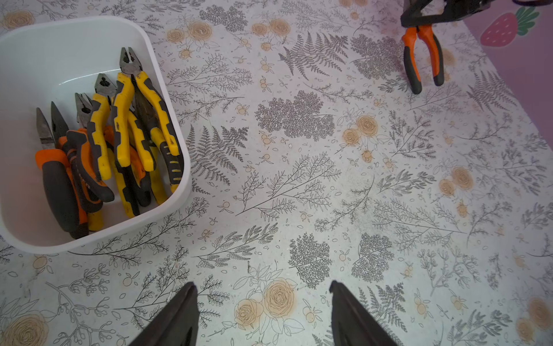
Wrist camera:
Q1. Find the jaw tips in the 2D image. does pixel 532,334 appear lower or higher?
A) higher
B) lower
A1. B)

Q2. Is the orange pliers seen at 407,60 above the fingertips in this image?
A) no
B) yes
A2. B)

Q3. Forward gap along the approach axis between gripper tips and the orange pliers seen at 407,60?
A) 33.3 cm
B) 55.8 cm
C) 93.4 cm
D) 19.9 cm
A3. A)

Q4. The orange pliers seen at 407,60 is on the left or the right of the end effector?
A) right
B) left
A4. A)

